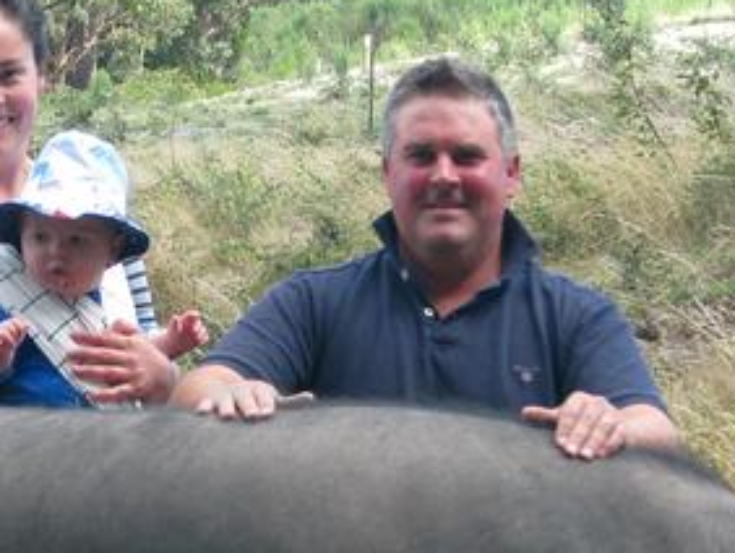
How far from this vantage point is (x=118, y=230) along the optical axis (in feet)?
16.1

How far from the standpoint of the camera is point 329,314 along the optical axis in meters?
4.72

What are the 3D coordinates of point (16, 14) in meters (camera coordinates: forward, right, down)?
(5.04, -0.73, -0.55)

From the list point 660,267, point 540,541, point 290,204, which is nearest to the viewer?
point 540,541

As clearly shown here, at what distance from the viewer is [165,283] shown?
1280 cm

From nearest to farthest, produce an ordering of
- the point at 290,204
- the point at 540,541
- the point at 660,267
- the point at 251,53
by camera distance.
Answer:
the point at 540,541 → the point at 660,267 → the point at 290,204 → the point at 251,53

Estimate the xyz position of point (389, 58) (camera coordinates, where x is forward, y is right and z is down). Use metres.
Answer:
(28.59, 0.26, -2.55)

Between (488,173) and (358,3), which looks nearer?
(488,173)

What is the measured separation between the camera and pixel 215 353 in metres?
4.66

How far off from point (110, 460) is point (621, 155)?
31.2 ft

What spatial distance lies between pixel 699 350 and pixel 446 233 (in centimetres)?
507

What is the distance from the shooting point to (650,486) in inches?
172

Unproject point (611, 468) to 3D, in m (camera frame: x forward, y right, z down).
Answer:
(4.37, 0.43, 0.34)

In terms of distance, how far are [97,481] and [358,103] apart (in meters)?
17.9

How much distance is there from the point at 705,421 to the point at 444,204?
3.39 m

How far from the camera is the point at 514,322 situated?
466 cm

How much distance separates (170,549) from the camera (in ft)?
13.9

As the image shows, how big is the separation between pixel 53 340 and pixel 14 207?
0.28 metres

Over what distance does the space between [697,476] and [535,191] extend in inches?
352

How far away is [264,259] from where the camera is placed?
1287 centimetres

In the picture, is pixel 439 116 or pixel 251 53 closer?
pixel 439 116

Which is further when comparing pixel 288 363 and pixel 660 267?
pixel 660 267

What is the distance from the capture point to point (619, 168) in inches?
520
